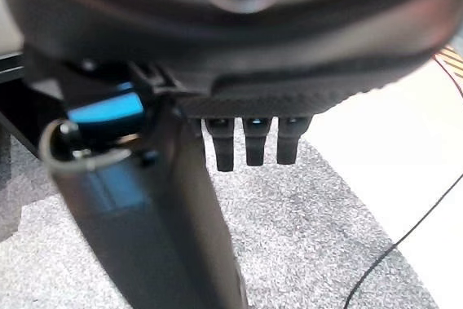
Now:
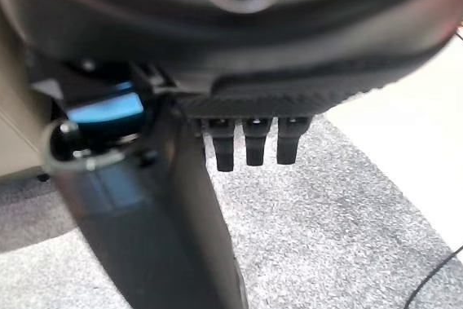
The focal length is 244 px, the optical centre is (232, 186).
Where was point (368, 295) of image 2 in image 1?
[316, 289]
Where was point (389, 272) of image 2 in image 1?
[335, 265]
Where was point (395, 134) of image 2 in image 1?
[346, 131]
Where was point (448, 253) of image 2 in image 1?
[390, 244]
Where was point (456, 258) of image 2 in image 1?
[396, 249]
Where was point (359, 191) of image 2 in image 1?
[310, 187]
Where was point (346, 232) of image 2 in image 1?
[297, 228]
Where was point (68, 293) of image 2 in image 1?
[5, 307]
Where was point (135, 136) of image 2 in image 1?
on the gripper
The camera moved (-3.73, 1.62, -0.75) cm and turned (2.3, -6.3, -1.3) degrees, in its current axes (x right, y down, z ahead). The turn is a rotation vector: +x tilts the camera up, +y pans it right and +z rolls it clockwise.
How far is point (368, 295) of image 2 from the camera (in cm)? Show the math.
In image 1: (316, 289)
Lens distortion: small
With the camera's turn undone = (316, 289) rotated by (-2.3, 6.3, 1.3) degrees = (347, 308)
Parallax in x = 347 − 368 = -21 px
Pixels from centre = 347 − 232 = 115 px
Depth = (focal length × move right − pixels from centre × move ahead) ÷ parallax = (244 × (-3.73) − 115 × (-0.75)) ÷ (-21) = (-910.12 − (-86.25)) ÷ (-21) = -823.87 ÷ (-21) = 39.2 cm
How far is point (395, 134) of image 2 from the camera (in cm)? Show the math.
In image 1: (346, 131)
Lens distortion: small
With the camera's turn undone = (346, 131) rotated by (-2.3, 6.3, 1.3) degrees = (381, 141)
Parallax in x = 381 − 395 = -14 px
Pixels from centre = 381 − 232 = 149 px
Depth = (focal length × move right − pixels from centre × move ahead) ÷ parallax = (244 × (-3.73) − 149 × (-0.75)) ÷ (-14) = (-910.12 − (-111.75)) ÷ (-14) = -798.37 ÷ (-14) = 57.0 cm
